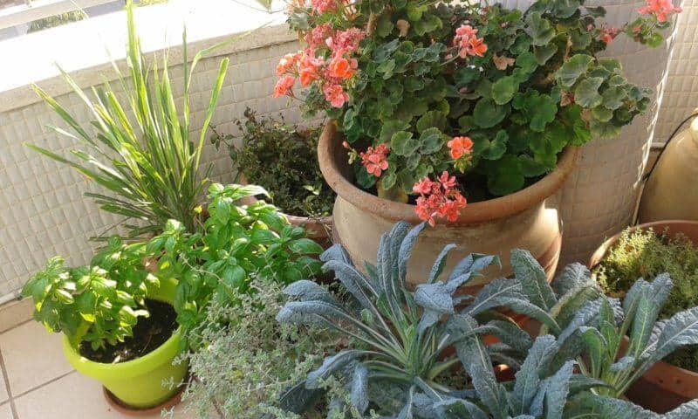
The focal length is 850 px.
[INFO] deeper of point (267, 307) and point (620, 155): Point (620, 155)
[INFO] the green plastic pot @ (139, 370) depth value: 1.59m
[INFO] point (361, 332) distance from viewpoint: 1.35m
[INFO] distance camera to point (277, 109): 1.96m
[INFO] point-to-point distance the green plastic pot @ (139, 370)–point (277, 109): 0.68m
